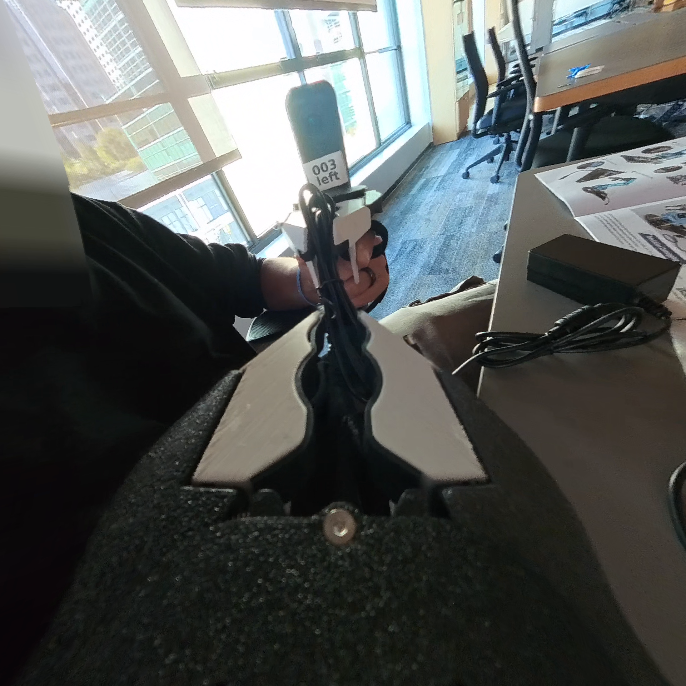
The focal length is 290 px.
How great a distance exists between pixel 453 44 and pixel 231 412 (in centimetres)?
499.5

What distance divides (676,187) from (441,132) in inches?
182.13

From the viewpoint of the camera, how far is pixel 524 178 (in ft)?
1.700

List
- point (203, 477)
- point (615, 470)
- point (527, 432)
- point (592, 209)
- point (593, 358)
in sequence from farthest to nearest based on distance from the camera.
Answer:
1. point (592, 209)
2. point (593, 358)
3. point (527, 432)
4. point (615, 470)
5. point (203, 477)

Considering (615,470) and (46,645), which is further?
(615,470)

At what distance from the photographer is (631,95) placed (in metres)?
0.690

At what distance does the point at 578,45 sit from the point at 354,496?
215.9 centimetres

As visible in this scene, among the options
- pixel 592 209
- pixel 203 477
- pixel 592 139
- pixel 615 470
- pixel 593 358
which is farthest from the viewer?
pixel 592 139

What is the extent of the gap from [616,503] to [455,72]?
4.915 metres

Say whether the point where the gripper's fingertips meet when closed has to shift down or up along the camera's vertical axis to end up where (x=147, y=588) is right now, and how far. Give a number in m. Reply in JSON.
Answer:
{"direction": "down", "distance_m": 0.053}

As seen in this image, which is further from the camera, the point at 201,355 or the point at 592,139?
the point at 592,139

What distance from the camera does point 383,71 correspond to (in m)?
3.387

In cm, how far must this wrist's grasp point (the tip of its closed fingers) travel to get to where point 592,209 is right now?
41.4

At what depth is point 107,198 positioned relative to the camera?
3.986ft

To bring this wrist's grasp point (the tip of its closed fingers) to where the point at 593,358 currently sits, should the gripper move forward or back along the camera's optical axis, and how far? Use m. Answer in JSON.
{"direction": "forward", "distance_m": 0.067}

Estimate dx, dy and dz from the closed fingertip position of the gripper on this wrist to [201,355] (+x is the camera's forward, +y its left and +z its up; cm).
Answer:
(19.1, 16.7, -3.0)

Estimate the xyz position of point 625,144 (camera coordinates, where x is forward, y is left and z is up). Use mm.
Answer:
(1077, -1057, 741)

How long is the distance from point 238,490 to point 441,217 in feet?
8.384

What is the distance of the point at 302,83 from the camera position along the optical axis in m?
2.231

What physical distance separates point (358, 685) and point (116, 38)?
6.188 feet

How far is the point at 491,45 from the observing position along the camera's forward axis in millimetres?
2902

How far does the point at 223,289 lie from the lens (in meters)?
0.480

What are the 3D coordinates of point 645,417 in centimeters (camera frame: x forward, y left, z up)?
(17.9, -18.8, -4.6)

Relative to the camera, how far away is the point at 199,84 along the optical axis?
1.336 m

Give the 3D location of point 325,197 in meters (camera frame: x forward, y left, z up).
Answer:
(0.197, 0.012, 0.099)

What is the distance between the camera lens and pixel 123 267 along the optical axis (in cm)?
32.1
